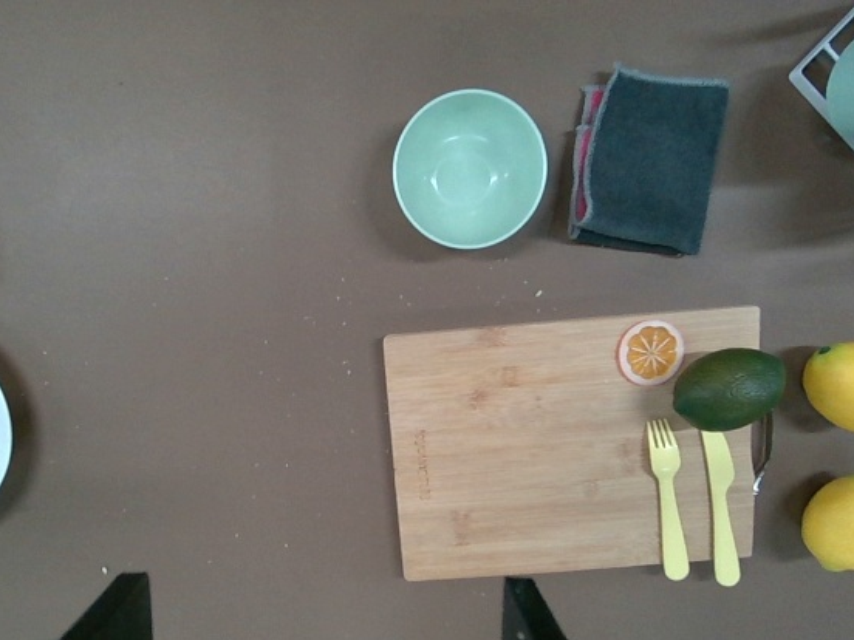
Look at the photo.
Prompt: Quick one: lateral offset from the jaws to the cutting board @ [520, 462] in inches? Format: JSON Positive means right.
Response: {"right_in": 5.9}

Prompt: Moving forward 7 in along where it's aimed, does the hand stay short of the cutting board @ [520, 462]? Format: JSON
Response: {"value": true}

